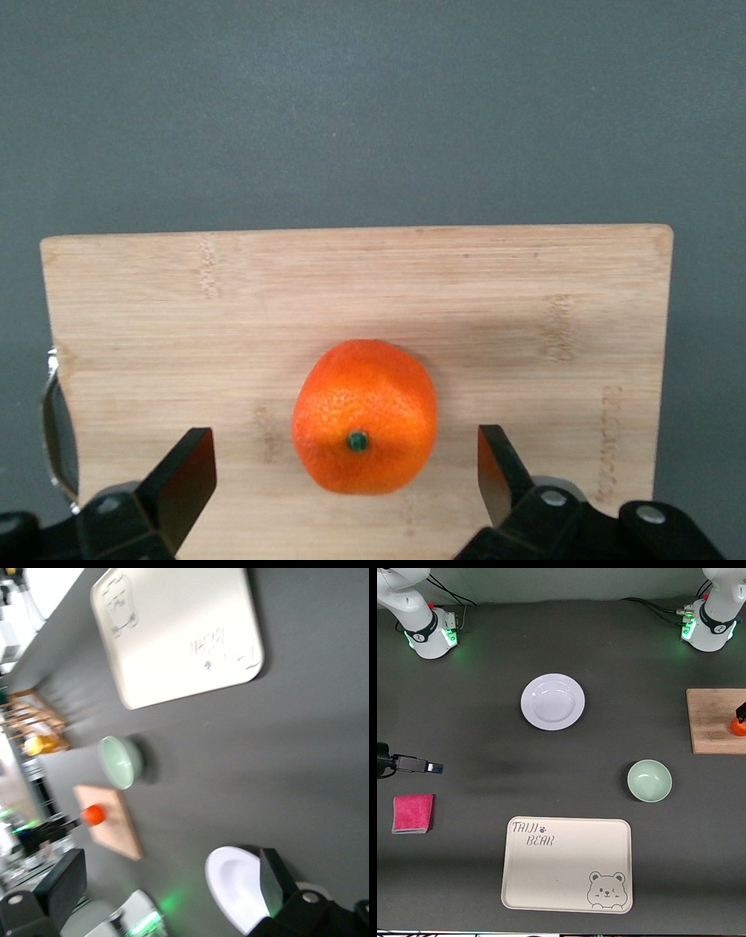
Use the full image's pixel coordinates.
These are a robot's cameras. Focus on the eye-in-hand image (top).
With the gripper opened to 90 mm, will the orange near x=364, y=413 fit between the fingers?
(a) No
(b) Yes
-> (b)
